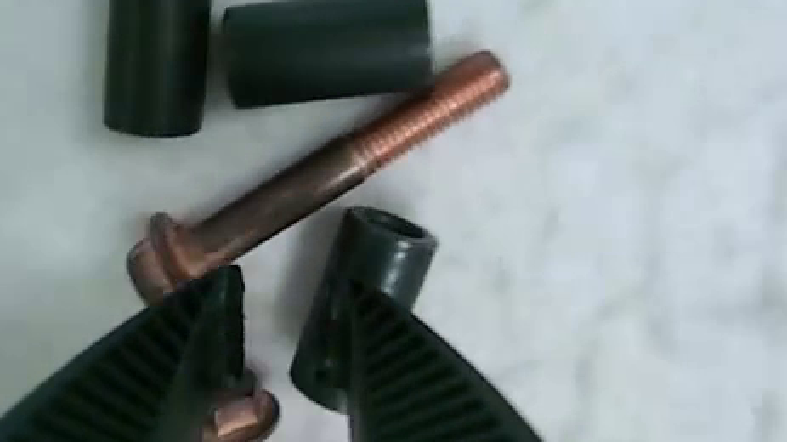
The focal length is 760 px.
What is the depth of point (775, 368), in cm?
14.7
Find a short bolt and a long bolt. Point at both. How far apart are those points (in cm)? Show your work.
Short bolt: at (238, 424), depth ≈ 14.5 cm
Long bolt: at (315, 170), depth ≈ 13.8 cm
Gap across the image ≈ 5.0 cm
Depth gap = 14.5 − 13.8 = 0.7 cm
Straight-line distance = √(gap across the image² + depth gap²) = √(5.0² + 0.7²) = 5.0 cm
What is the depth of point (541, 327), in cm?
14.9
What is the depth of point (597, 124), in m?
0.14
